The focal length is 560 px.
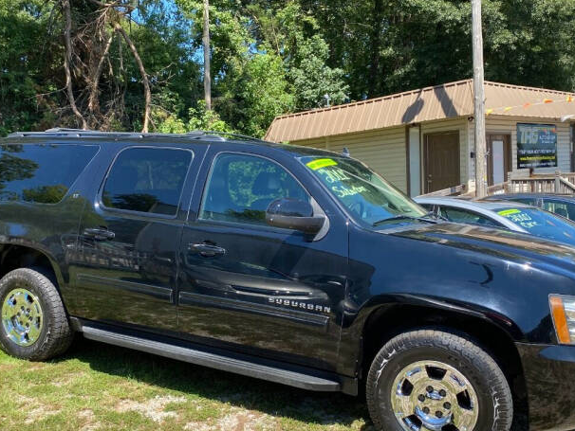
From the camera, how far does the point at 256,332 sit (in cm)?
360

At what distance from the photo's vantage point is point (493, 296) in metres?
2.96

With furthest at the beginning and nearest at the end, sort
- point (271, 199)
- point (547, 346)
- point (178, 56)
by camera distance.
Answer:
point (178, 56), point (271, 199), point (547, 346)

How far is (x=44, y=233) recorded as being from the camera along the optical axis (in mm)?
4551

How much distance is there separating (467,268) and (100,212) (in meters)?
2.75

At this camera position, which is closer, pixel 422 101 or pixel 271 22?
pixel 422 101

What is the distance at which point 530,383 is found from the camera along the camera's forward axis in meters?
2.95

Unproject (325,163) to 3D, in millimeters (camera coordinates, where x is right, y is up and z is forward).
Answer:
(275, 372, 4007)

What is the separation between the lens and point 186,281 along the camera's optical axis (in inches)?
151

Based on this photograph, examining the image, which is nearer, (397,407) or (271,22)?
(397,407)

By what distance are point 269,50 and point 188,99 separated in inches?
184

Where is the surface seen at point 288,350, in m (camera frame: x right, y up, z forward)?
(0.01, -0.87, 3.53)

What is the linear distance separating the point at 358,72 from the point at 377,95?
1.92 m

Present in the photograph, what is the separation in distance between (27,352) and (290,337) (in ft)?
8.24

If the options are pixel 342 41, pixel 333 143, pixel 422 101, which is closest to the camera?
pixel 422 101

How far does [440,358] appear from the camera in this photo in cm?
307

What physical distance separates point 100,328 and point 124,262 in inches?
26.1

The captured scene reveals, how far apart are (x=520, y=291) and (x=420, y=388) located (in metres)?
0.78

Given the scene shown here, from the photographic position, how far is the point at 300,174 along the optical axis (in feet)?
12.1

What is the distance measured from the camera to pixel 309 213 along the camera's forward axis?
344 centimetres

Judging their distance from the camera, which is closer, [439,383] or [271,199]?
[439,383]

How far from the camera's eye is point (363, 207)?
3699 mm

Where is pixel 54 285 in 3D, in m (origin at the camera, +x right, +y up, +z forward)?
(-1.94, -0.59, 4.64)
